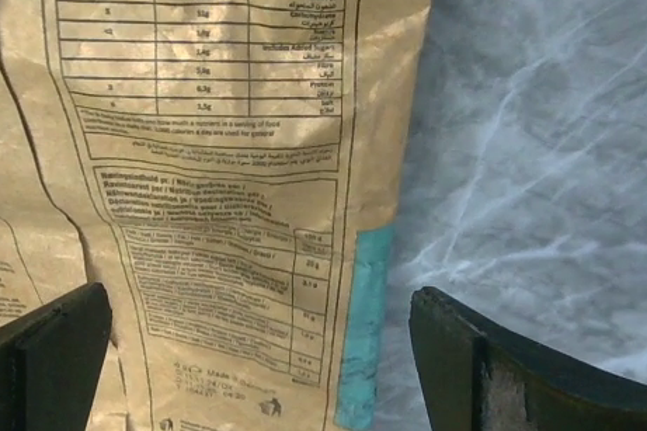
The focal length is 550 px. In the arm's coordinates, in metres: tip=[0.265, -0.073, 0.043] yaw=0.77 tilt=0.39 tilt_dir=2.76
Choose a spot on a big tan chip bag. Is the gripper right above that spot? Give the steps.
Big tan chip bag: at (205, 55)
Where the gripper would land: (277, 262)
Error right in the picture ≈ -0.015 m
Error up in the picture ≈ 0.061 m
Picture right, in the arm's axes = (cos(yaw), sin(yaw)) = (cos(0.77), sin(0.77)) = (0.718, 0.696)
Picture up, in the arm's axes = (-sin(yaw), cos(yaw)) = (-0.696, 0.718)
Move = error right × picture right + error up × picture up = -0.015 × (0.718, 0.696) + 0.061 × (-0.696, 0.718) = (-0.053, 0.033) m
New position = tip + move = (0.265, -0.073) + (-0.053, 0.033) = (0.212, -0.040) m
Distance to move = √((-0.053)² + 0.033²) = 0.062 m
Lined up (within 0.02 m)? 0.062 ≥ 0.02, so no
